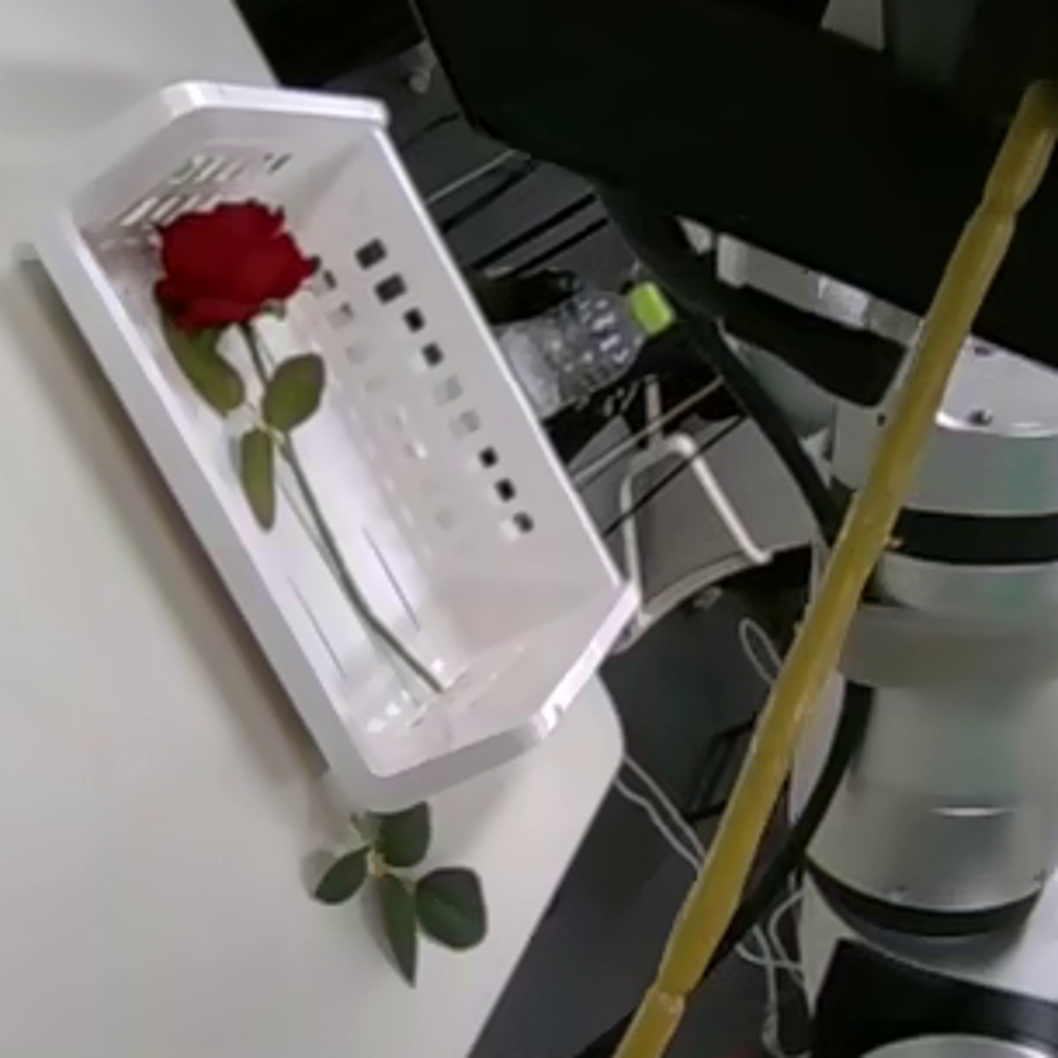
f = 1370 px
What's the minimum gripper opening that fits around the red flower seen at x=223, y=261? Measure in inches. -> 3.2
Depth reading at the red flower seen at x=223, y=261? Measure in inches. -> 28.4
